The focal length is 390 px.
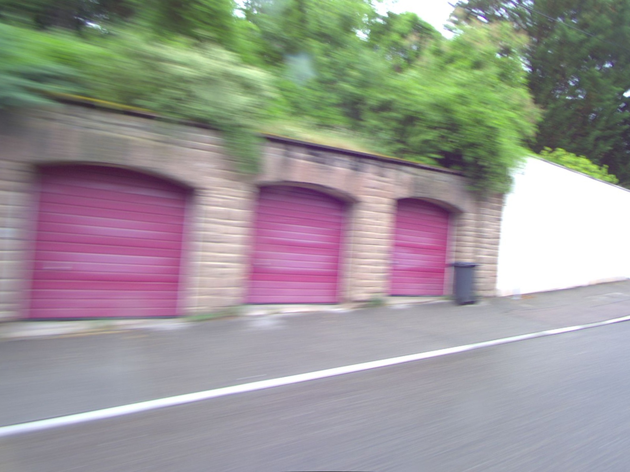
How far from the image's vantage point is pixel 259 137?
6.82 metres

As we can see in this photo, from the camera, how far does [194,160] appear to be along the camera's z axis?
627 centimetres

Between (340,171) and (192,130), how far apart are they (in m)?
2.74

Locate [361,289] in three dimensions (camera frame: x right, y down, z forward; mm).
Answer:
(954, 1052, 7839)

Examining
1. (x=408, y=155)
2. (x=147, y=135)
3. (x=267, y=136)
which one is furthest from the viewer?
(x=408, y=155)

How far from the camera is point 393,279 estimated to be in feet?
28.9

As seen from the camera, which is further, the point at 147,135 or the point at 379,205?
the point at 379,205

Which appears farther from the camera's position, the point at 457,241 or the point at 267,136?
the point at 457,241

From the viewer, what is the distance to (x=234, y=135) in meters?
6.43

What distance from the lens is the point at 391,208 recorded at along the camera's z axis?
875 cm

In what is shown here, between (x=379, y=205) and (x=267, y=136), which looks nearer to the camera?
(x=267, y=136)

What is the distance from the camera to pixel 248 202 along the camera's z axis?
23.4ft

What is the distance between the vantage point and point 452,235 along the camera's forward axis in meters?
9.46

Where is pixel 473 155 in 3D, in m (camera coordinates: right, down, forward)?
(3.65, -1.77, 8.78)

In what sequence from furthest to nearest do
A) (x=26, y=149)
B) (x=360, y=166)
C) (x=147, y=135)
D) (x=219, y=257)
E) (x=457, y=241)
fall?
(x=457, y=241) → (x=360, y=166) → (x=219, y=257) → (x=147, y=135) → (x=26, y=149)

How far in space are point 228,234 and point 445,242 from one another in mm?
5683

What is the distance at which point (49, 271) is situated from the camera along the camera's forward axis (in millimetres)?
5772

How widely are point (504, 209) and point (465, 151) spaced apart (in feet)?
7.01

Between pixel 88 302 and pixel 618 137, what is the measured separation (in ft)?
63.5

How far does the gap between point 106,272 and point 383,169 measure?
537 cm

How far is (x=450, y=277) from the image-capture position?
861 cm

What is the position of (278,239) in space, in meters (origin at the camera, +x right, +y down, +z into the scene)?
(-0.68, 0.06, 7.41)

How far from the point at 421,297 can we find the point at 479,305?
4.01 feet
